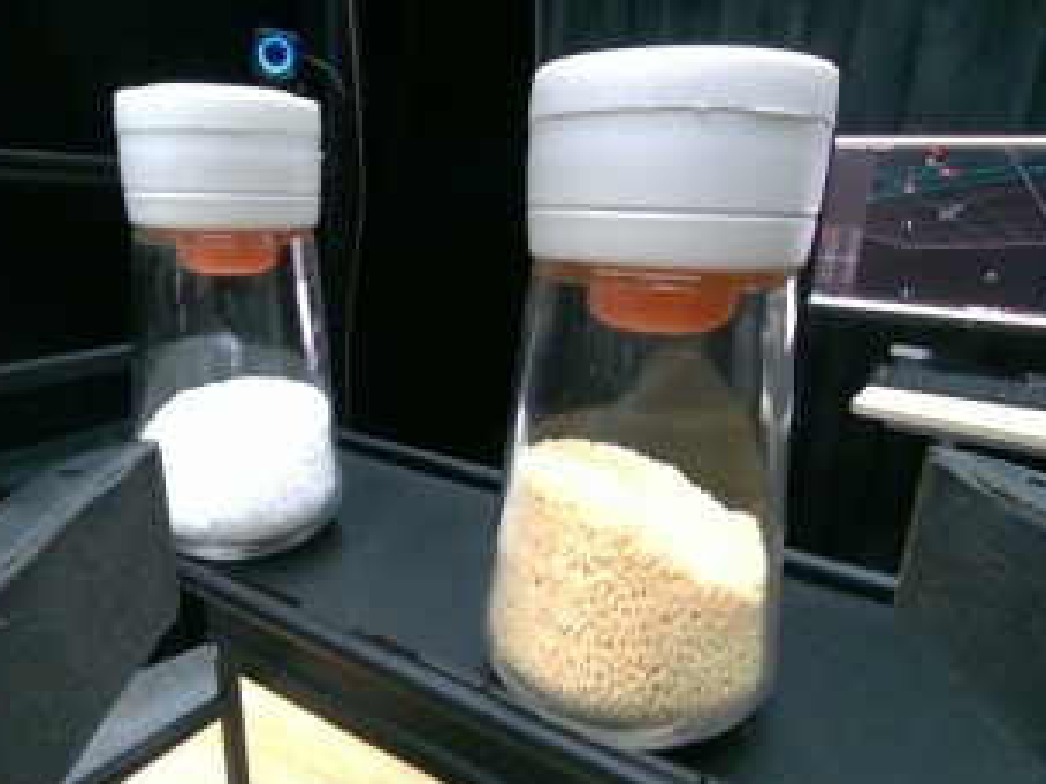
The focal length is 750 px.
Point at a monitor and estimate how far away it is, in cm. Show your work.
Position in the image: (1009, 222)
Opposite edges: (1004, 136), (1004, 326)
Apparent size = 326 - 136 = 190 px
Actual size ~ 35.8 cm
Distance from the camera = focal length * actual size / apparent size = 750 * 35.8 / 190 = 141.3 cm
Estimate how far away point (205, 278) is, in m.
0.199
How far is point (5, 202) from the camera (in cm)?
91.7
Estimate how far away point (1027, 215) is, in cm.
140.4
